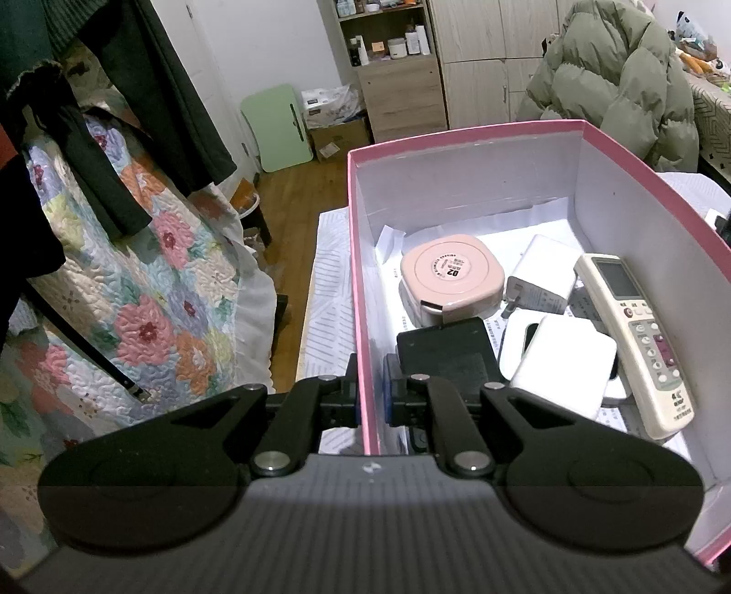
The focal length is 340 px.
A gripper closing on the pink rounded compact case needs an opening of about 73mm.
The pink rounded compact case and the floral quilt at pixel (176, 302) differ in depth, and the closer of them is the pink rounded compact case.
